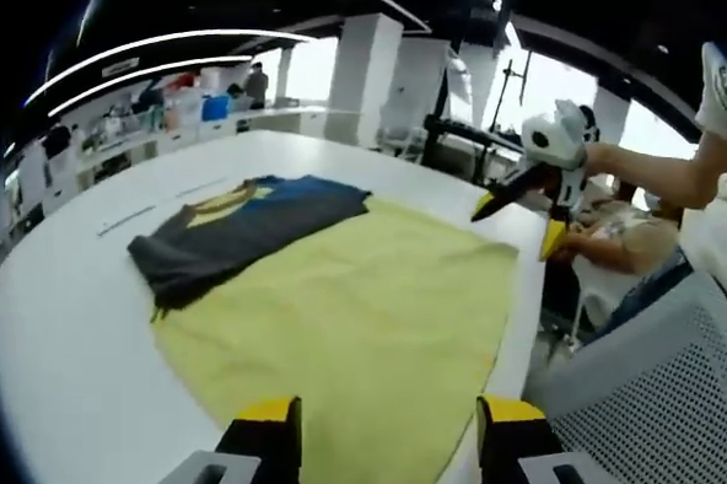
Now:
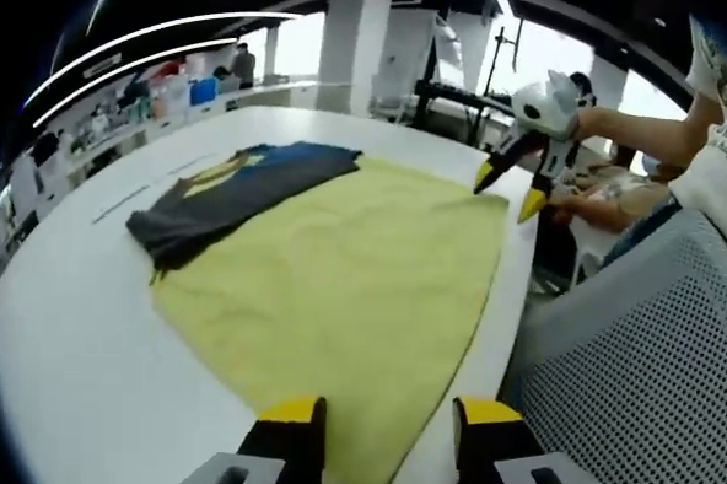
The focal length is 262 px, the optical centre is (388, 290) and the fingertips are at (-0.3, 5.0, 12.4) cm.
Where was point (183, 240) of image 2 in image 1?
[186, 279]
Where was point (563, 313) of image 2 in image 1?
[570, 375]
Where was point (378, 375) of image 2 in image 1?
[387, 438]
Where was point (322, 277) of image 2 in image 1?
[331, 333]
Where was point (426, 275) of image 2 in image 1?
[436, 334]
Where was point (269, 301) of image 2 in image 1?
[275, 351]
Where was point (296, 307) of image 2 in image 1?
[304, 365]
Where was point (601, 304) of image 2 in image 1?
[607, 368]
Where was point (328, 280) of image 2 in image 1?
[337, 338]
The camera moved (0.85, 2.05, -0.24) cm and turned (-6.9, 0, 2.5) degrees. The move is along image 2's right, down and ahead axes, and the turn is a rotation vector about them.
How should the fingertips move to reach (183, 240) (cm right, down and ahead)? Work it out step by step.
Match in image 1: (186, 279)
Lens distortion: too large to triangulate
Estimated depth ≈ 18.3 cm
Right of the camera ≈ -19.0 cm
Down from the camera ≈ -4.6 cm
Offset = (right, down, depth) - fingertips = (-19.0, -4.6, 18.3) - (-0.3, 5.0, 12.4) = (-18.7, -9.6, 5.9) cm
If I closed now, would that point be between the fingertips? no
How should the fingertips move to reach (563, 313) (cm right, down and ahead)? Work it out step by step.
Match in image 1: (570, 375)
Lens distortion: too large to triangulate
Estimated depth ≈ 16.9 cm
Right of the camera ≈ 13.5 cm
Down from the camera ≈ 1.8 cm
Offset = (right, down, depth) - fingertips = (13.5, 1.8, 16.9) - (-0.3, 5.0, 12.4) = (13.8, -3.2, 4.5) cm
If I closed now, would that point be between the fingertips? no
